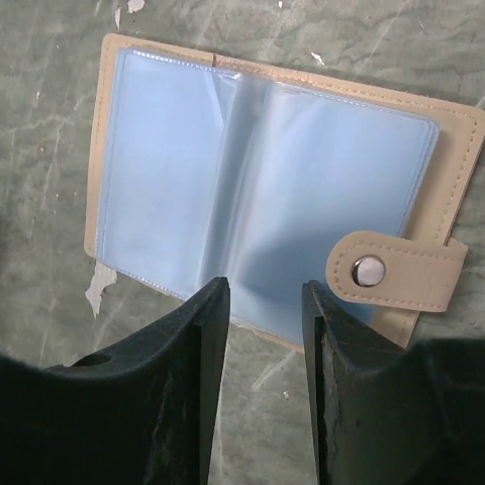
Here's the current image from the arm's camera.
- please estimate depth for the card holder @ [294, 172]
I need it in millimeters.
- It's 149 mm away.
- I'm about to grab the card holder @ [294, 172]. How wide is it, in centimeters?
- It measures about 10 cm.
